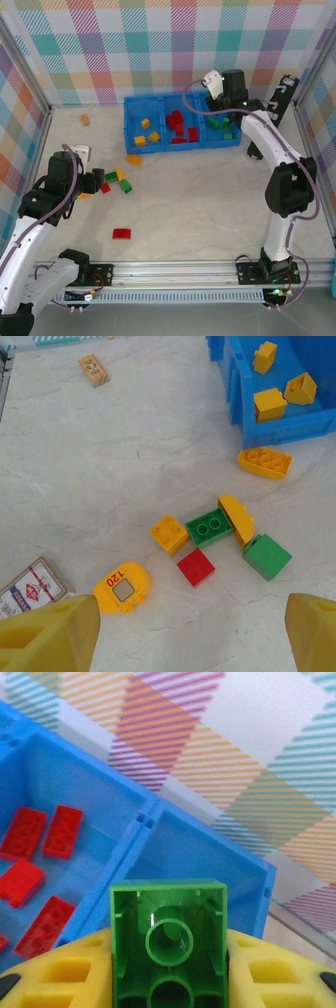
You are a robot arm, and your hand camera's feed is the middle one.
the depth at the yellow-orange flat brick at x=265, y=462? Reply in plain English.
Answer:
It's roughly 35.0 cm from the lens.
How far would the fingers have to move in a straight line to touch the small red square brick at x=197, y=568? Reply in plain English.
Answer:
Looks like 21.7 cm.
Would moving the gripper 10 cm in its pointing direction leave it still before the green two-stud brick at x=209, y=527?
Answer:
Yes
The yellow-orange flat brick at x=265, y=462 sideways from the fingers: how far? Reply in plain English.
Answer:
Probably 9.6 cm to the right.
